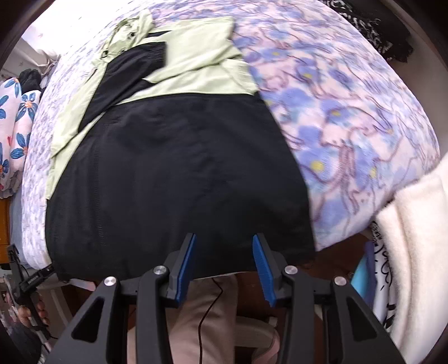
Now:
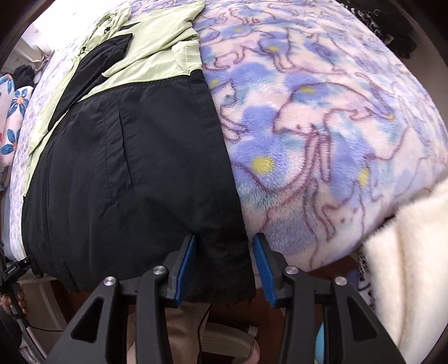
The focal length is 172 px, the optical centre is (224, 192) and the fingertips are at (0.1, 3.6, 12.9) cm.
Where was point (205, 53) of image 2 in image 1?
[253, 73]
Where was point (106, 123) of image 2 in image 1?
[171, 127]
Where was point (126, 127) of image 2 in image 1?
[200, 133]
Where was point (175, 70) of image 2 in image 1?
[236, 88]
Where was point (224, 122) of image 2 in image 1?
[286, 136]
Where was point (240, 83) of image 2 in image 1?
[290, 106]
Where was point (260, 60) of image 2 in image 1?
[300, 86]
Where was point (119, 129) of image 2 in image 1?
[193, 134]
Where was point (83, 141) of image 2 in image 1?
[143, 142]
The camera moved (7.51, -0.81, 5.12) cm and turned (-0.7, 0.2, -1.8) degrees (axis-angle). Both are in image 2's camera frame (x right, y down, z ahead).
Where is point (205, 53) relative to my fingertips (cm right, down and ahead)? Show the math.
In image 1: (253, 73)
Lens distortion: too large to triangulate
Depth by eye ≈ 16.5 cm
Right of the camera ≈ -2.4 cm
Down from the camera ≈ -17.8 cm
From the fingertips = (right, down, depth) - fingertips = (-2.4, -17.8, 16.5) - (0.1, 3.6, 12.9) = (-2.5, -21.4, 3.6) cm
Would closing now pinch that exact spot? no
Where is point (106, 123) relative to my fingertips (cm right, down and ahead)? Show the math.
In image 1: (171, 127)
Lens distortion: too large to triangulate
Depth by eye ≈ 15.8 cm
Right of the camera ≈ -14.2 cm
Down from the camera ≈ -8.4 cm
From the fingertips = (right, down, depth) - fingertips = (-14.2, -8.4, 15.8) - (0.1, 3.6, 12.9) = (-14.3, -12.0, 2.9) cm
Would closing now pinch that exact spot? no
